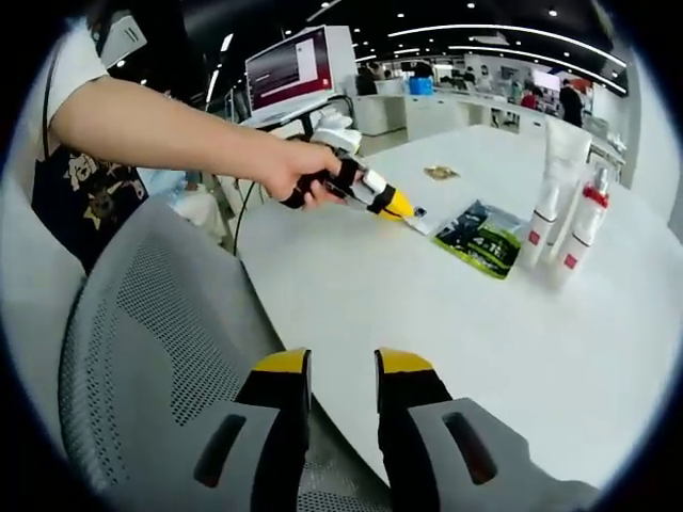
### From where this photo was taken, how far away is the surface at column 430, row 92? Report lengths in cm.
230.5

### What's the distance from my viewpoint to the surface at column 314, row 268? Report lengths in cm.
29.9

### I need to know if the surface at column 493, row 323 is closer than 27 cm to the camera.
Yes.

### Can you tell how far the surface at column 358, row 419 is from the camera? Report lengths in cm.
15.0

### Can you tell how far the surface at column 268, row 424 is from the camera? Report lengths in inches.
1.9

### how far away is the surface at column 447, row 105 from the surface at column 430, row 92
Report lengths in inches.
19.1

